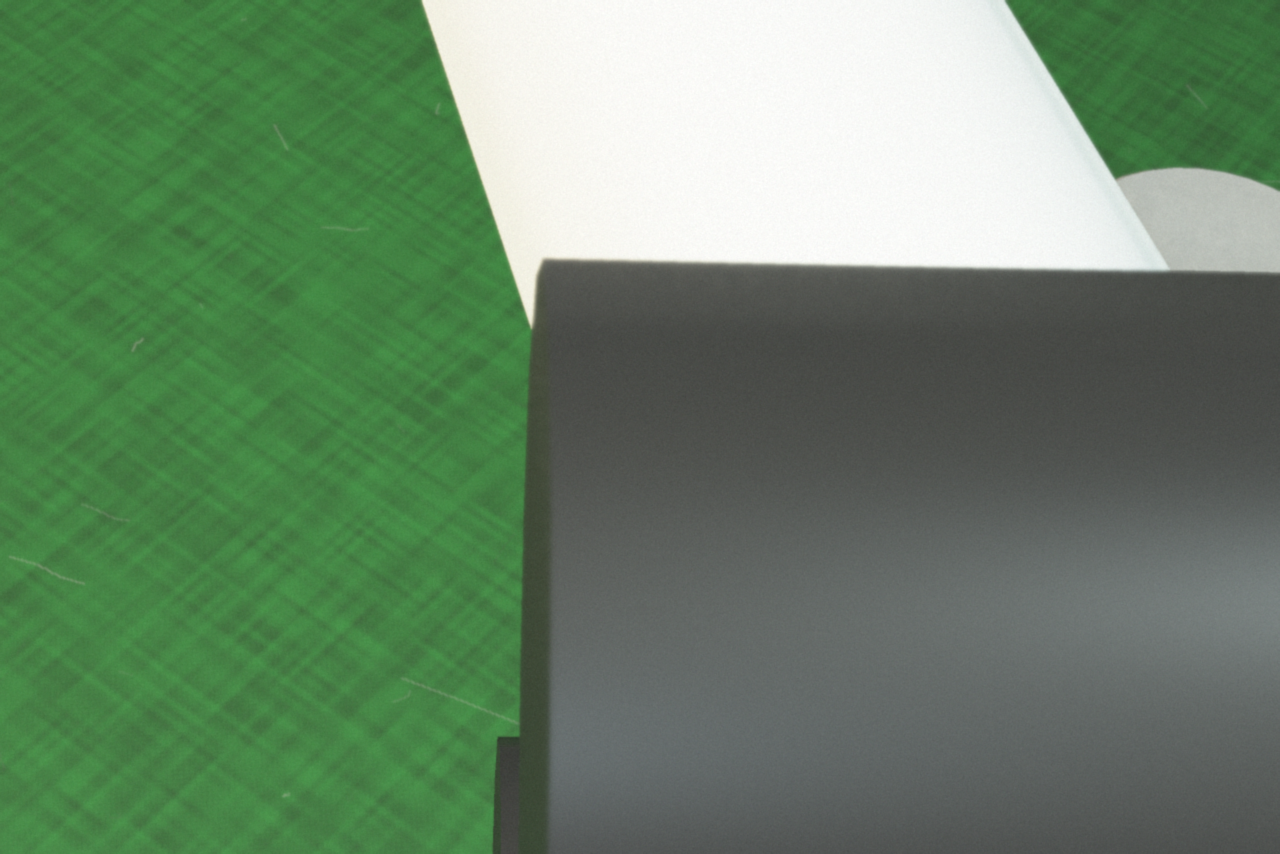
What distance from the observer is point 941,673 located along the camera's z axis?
0.20m

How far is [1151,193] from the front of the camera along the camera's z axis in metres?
0.54

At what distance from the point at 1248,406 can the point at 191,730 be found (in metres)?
0.42

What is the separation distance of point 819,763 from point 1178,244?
0.35 meters

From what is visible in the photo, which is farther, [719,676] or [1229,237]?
[1229,237]

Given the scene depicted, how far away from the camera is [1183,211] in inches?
21.12

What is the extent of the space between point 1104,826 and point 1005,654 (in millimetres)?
15

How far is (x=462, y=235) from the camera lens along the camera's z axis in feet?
2.33

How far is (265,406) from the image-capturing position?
2.179ft

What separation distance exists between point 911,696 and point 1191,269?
0.34 meters

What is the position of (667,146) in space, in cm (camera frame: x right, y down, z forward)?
(0.3, -2.8, 26.0)

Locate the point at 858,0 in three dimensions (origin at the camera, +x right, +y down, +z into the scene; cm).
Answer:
(2.3, -4.4, 26.9)

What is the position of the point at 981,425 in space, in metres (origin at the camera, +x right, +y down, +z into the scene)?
(0.028, 0.000, 0.208)

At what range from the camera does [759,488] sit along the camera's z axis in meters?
0.20

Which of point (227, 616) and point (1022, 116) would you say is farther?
point (227, 616)

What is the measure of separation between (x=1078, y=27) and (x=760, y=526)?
0.61 metres

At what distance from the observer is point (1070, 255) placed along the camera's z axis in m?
0.24

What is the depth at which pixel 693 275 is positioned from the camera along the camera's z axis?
0.741 feet

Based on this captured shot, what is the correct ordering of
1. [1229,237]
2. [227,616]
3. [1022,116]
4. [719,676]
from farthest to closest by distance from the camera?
[227,616] > [1229,237] > [1022,116] > [719,676]

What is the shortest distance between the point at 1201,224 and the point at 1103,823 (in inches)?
13.92

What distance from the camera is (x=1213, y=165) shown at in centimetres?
74.8

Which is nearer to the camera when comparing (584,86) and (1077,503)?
(1077,503)

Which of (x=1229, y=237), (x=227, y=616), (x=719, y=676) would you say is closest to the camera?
(x=719, y=676)
